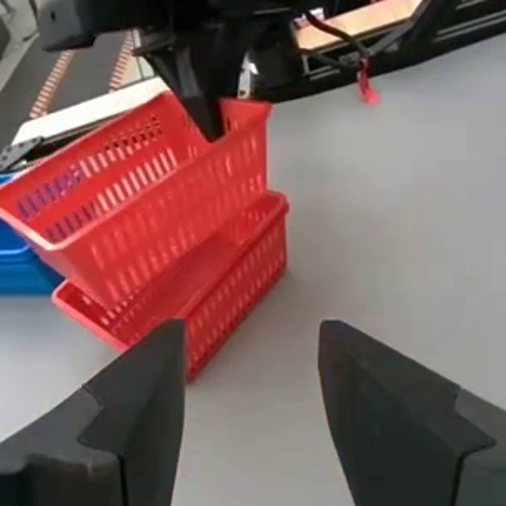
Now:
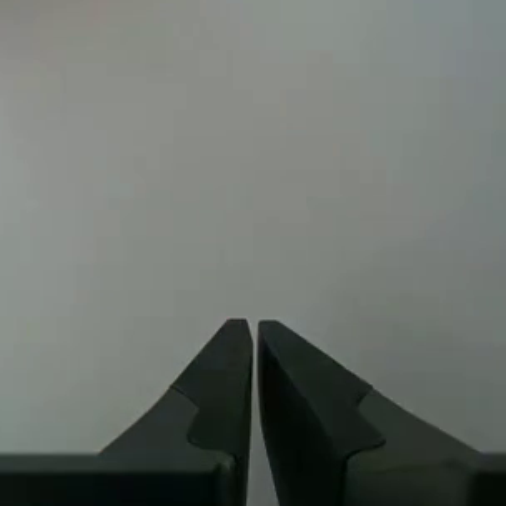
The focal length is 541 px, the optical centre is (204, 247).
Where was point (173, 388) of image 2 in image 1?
on the gripper
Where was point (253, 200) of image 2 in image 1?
out of view
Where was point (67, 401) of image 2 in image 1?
out of view
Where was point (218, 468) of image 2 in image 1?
on the gripper
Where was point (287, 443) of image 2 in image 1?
on the gripper
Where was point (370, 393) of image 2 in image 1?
on the gripper
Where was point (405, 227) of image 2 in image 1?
out of view
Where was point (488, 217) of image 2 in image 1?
out of view
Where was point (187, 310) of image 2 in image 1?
out of view
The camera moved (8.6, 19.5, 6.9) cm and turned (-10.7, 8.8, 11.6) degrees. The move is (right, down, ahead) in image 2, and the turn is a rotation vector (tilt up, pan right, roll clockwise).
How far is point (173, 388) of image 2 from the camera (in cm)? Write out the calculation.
Match in image 1: it moves with the camera, so can't triangulate
Estimated depth: about 7.5 cm
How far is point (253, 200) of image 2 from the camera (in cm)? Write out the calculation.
Match in image 1: out of view, so can't triangulate
Estimated depth: about 15.2 cm
